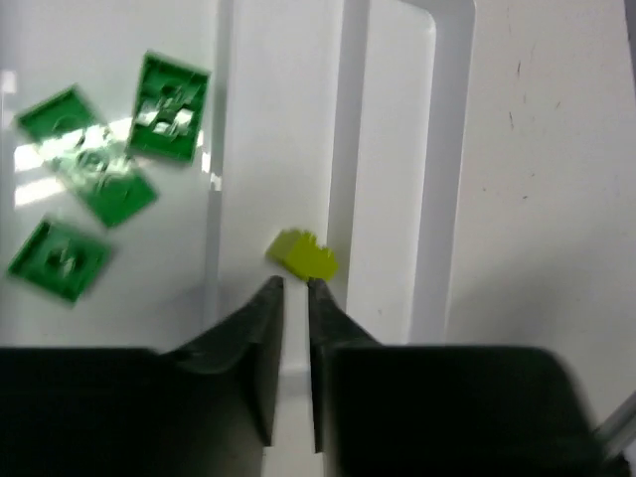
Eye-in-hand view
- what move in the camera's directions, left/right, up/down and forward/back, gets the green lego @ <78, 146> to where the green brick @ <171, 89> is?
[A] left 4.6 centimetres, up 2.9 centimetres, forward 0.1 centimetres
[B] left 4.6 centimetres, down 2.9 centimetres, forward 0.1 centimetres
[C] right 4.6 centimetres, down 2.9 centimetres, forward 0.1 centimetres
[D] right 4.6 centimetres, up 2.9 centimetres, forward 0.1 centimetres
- D
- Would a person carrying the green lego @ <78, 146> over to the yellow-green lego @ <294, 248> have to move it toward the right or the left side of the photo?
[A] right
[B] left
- A
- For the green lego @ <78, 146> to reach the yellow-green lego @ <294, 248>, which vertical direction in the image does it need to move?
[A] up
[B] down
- B
